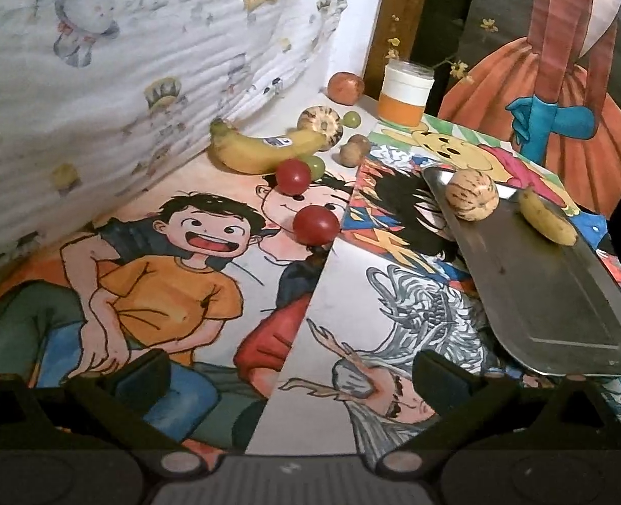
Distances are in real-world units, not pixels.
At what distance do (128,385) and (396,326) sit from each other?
15.5 cm

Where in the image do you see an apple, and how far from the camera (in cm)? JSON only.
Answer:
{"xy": [344, 87], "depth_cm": 61.0}

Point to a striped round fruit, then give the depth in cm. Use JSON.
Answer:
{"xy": [472, 194], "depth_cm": 33.6}

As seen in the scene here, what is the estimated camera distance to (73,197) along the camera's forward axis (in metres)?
0.165

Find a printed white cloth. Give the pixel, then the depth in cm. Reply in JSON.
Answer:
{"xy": [83, 60], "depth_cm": 13.5}

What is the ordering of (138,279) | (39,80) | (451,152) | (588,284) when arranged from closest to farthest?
(39,80), (138,279), (588,284), (451,152)

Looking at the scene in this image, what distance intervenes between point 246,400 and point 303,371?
0.032 meters

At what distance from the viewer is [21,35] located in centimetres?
9.7

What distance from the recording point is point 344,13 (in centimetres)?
61.2

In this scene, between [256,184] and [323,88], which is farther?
[323,88]

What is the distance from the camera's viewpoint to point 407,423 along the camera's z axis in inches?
6.40

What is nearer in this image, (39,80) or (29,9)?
(29,9)

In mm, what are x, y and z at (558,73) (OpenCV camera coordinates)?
(614, -440, 707)

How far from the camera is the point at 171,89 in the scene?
205 mm

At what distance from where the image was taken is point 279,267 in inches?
9.54

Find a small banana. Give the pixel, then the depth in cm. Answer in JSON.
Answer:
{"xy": [546, 217], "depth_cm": 36.7}

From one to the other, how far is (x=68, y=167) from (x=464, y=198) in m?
0.323

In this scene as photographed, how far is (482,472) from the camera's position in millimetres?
52

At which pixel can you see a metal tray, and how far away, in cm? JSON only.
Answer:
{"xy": [553, 305], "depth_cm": 27.8}

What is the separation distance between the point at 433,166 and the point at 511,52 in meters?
0.576

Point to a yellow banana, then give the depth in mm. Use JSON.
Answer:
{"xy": [260, 148], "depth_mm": 316}

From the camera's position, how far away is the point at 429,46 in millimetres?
783

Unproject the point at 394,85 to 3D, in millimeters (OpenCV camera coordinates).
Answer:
(139, -271, 564)
